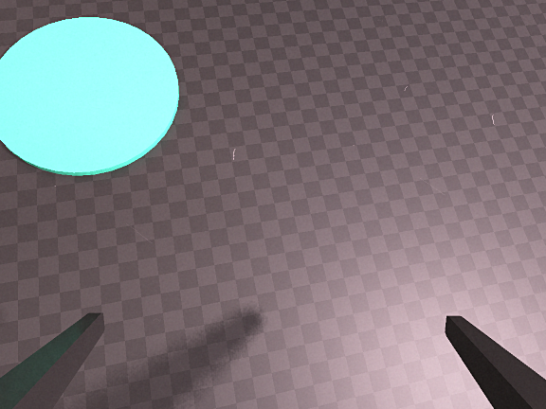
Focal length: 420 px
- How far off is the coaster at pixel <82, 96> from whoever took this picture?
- 21.9 centimetres
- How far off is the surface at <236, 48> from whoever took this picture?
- 24.5 centimetres
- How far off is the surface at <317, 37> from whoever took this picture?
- 25.5 centimetres
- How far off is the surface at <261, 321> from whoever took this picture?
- 19.6 centimetres
